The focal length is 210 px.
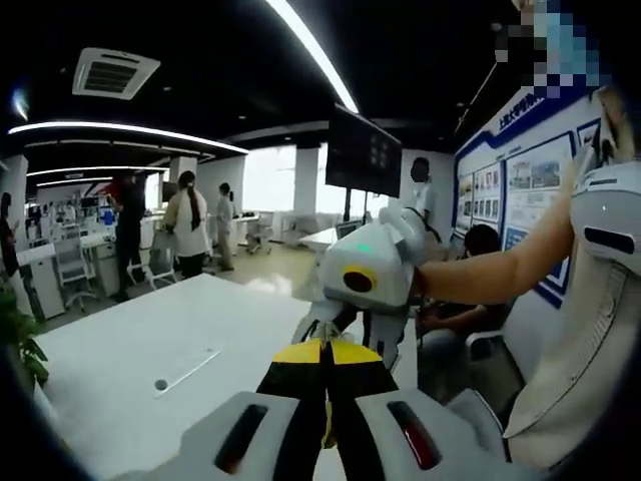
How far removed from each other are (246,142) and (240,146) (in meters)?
0.235

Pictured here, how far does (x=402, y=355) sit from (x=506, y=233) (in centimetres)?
207.9

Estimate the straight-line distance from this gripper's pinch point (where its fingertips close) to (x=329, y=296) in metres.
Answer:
0.065

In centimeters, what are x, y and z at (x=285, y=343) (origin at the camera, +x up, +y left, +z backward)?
(-33.3, 12.6, -62.5)

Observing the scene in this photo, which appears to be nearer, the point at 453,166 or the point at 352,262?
the point at 352,262

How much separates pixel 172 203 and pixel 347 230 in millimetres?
1619

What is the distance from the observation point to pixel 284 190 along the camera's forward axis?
17.012ft

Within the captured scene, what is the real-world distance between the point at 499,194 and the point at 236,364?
284.3 centimetres

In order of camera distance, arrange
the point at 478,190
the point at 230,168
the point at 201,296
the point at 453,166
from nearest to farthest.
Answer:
the point at 201,296 < the point at 478,190 < the point at 453,166 < the point at 230,168

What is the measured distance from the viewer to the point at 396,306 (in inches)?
6.28

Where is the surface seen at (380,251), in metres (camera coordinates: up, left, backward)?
(-0.008, -0.040, -0.152)

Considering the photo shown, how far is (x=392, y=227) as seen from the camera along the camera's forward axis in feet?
0.566

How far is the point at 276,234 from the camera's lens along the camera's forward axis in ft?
16.578

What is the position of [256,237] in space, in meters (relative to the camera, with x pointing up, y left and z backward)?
(0.057, 1.516, -4.573)

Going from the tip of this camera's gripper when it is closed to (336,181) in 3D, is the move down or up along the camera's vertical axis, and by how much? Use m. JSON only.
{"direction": "up", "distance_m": 0.282}

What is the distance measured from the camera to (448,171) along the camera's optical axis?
12.874ft

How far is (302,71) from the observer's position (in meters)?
2.118

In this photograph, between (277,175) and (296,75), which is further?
(277,175)

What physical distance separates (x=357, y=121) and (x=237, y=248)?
14.331 ft

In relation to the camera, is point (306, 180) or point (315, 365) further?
point (306, 180)

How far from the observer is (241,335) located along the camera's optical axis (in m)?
0.637

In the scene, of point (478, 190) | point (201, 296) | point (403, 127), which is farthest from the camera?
point (403, 127)

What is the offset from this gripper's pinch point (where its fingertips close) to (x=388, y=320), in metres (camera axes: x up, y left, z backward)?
(-0.020, -0.059, -0.050)

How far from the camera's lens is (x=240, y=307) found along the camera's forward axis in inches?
32.63

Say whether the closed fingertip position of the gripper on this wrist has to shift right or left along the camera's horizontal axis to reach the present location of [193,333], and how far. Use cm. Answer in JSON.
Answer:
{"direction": "left", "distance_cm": 45.7}

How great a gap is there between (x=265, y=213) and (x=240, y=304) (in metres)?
4.117

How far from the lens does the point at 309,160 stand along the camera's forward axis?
4.962m
